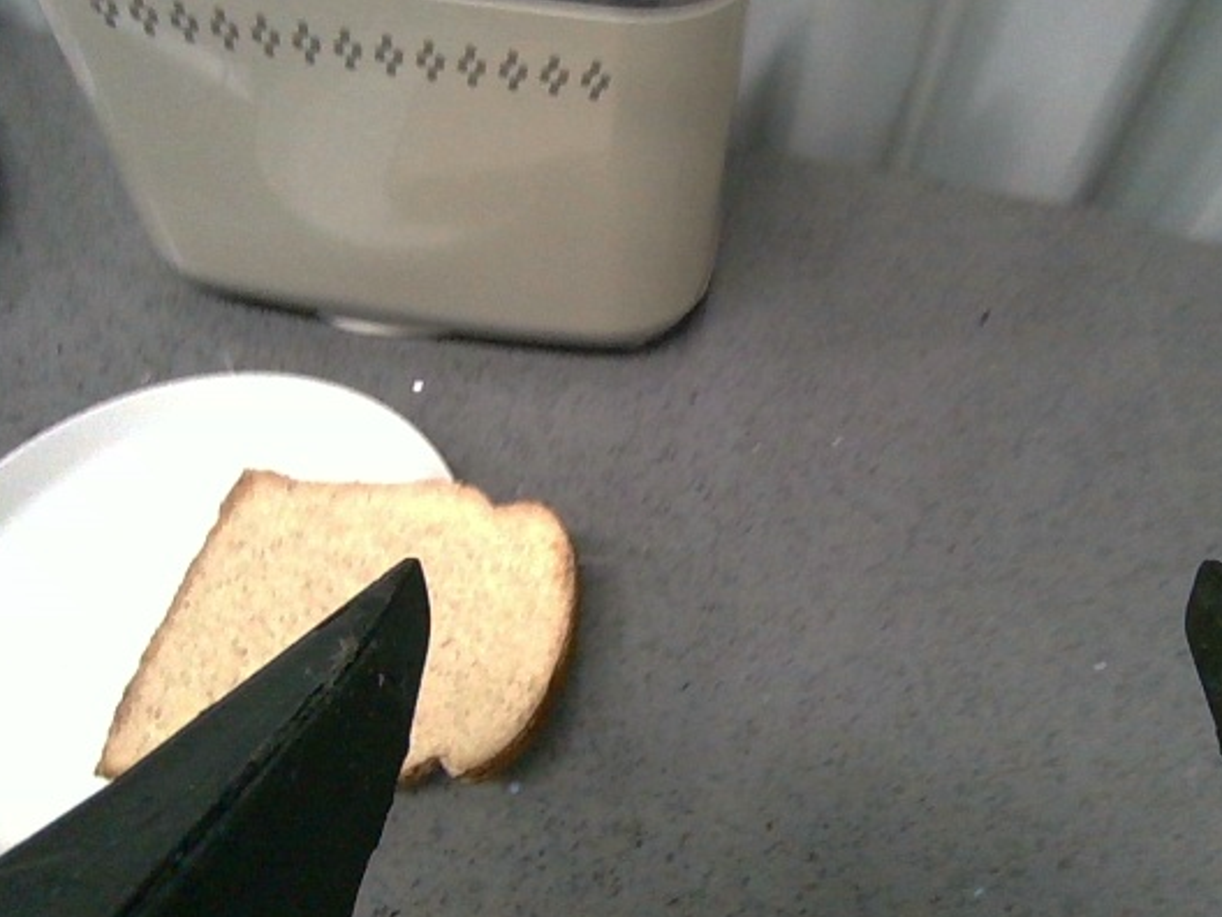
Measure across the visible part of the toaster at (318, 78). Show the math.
Physical span ≈ 23.2 cm
Edge pixels: (77, 78), (737, 78)
Span in pixels = 737 − 77 = 660 px
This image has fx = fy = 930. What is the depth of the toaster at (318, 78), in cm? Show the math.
Distance from the camera = focal length × physical span / span in pixels = 930 × 23.2 / 660 = 32.7 cm
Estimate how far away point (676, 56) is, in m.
0.300
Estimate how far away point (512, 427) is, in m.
0.386
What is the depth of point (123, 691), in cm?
29.8
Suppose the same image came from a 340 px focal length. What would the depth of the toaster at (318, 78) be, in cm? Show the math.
Distance from the camera = focal length × physical span / span in pixels = 340 × 23.2 / 660 = 12.0 cm
